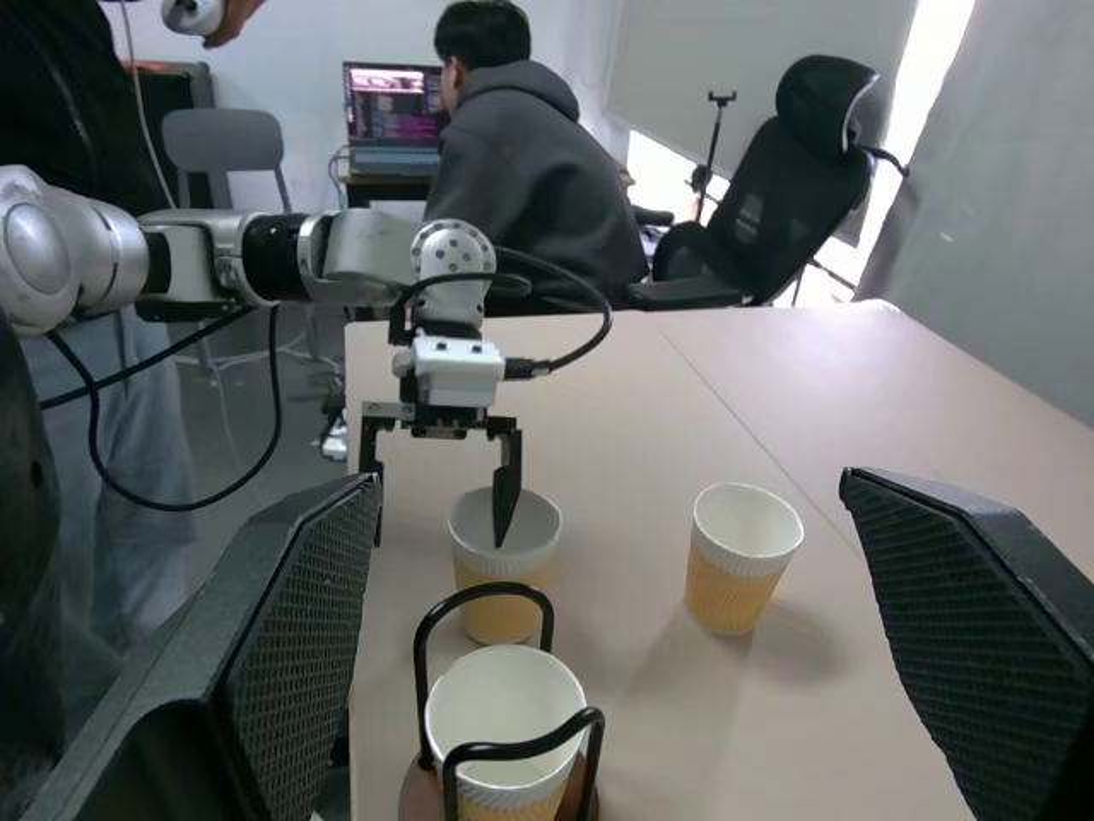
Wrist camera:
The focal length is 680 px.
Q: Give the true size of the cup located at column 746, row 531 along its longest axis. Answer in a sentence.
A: Lengthwise, the cup located at column 746, row 531 comes in at around 10.0 centimeters.
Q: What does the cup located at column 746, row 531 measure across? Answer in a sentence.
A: Side to side, the width of the cup located at column 746, row 531 is about 6.0 centimeters.
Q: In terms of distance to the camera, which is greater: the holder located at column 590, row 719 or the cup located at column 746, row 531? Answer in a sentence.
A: Between the holder located at column 590, row 719 and the cup located at column 746, row 531, the one lying at greater depth is the cup.
